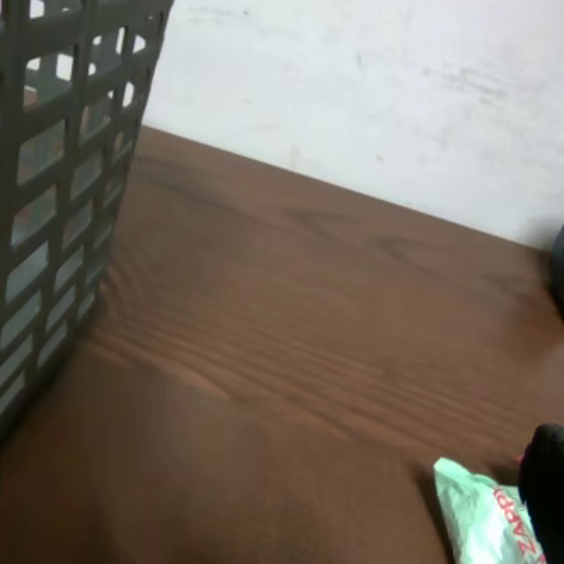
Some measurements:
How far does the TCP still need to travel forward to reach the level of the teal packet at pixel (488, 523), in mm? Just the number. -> 108
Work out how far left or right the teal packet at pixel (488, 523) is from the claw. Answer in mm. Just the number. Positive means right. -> +111
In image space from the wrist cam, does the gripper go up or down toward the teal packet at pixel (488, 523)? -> down
